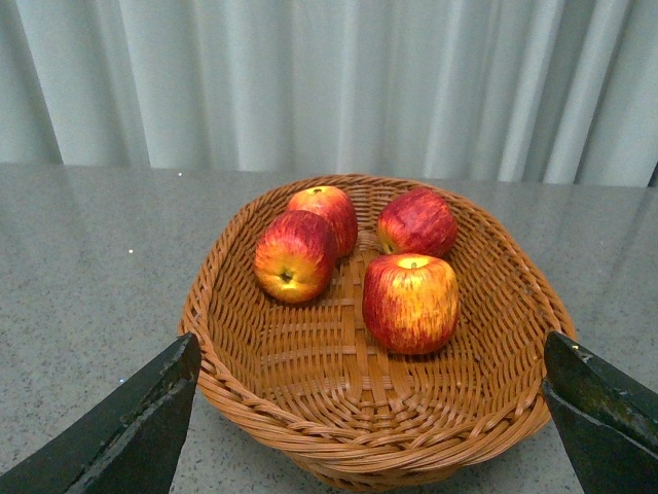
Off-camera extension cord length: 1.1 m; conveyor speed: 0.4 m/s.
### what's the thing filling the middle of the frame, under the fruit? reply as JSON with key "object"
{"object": "wicker basket"}

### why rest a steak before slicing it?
Resting lets the juices settle back into the meat so fewer run out when it's cut.

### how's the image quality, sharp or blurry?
The image is sharp and evenly lit.

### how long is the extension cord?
The extension cord is 1.1 m long.

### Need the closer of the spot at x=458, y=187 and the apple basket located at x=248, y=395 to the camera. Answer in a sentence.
It looks like the apple basket located at x=248, y=395 is nearer.

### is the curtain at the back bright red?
No, it's a pale grey-white.

